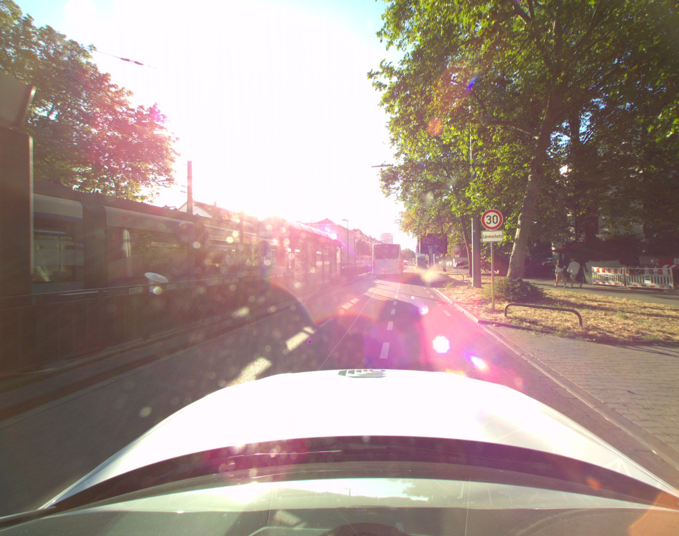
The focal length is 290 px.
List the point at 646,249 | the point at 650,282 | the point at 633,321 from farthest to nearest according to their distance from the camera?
the point at 646,249, the point at 650,282, the point at 633,321

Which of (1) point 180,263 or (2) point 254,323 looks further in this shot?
(1) point 180,263

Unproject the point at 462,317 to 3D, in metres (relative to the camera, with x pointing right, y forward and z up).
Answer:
(3.32, 7.67, -1.31)

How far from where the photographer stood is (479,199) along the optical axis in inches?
433

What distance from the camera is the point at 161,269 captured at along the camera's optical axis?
8.85m

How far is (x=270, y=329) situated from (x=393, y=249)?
19.3 meters

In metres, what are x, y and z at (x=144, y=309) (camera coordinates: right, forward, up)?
(-3.26, 5.20, -0.67)

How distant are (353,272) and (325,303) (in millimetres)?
13458

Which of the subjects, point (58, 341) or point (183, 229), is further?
point (183, 229)

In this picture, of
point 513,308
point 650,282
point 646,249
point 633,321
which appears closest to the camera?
point 633,321

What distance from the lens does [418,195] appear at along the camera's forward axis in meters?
21.1

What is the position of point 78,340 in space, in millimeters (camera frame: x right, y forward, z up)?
(-3501, 4246, -961)

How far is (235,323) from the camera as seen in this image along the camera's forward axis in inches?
268

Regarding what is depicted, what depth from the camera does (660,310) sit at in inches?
277

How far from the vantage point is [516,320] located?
6.53 metres

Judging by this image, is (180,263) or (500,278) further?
(500,278)

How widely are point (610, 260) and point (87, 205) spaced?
24.5m

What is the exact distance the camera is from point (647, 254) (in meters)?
16.3

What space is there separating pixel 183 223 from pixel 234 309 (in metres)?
3.99

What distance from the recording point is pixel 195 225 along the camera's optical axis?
10356mm

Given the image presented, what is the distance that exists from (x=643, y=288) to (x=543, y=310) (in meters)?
11.0

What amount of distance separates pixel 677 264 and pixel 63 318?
21.1 m

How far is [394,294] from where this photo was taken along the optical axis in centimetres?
1323
